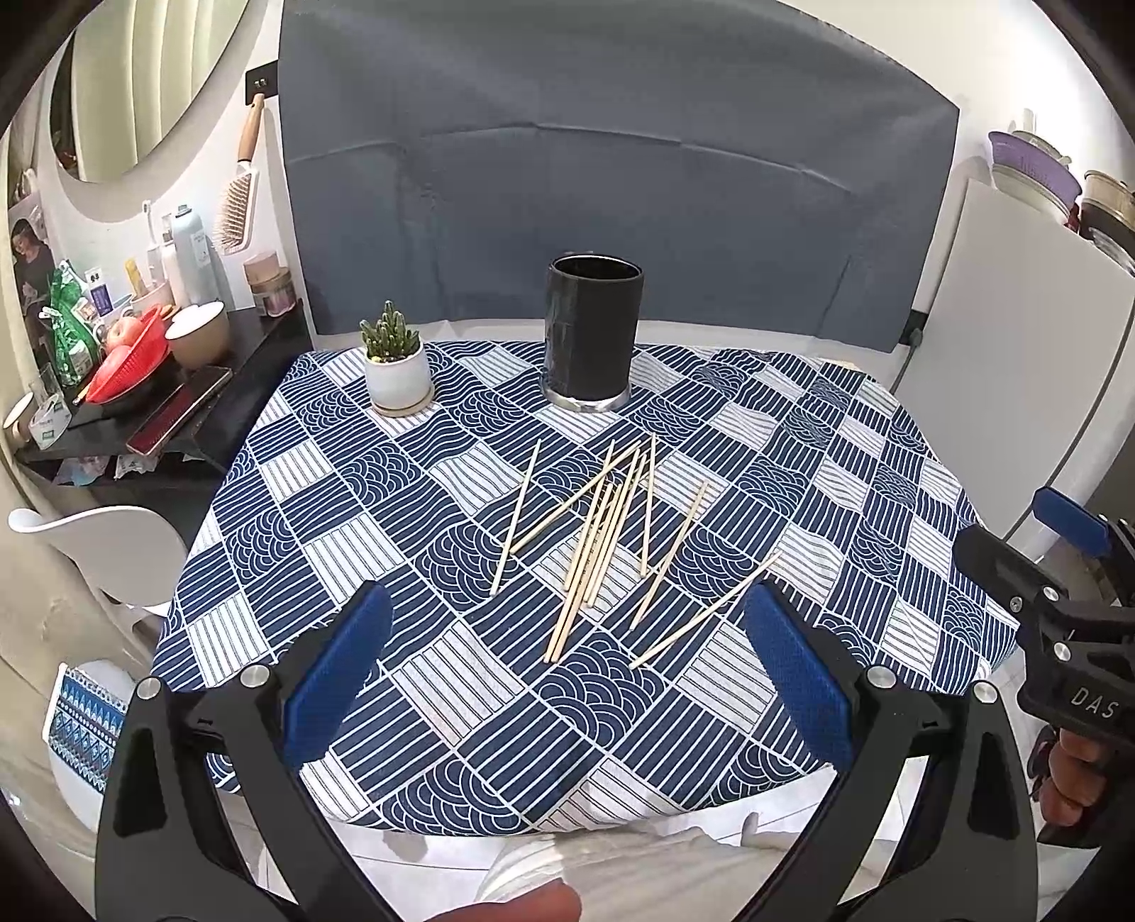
what's the real distance the black cup at pixel (593, 334) to the potted cactus at pixel (394, 366) 21.6 cm
Grasp planning: width of the black cup? 10.1 cm
Give me the range from the camera to the tablecloth. 27.4 cm
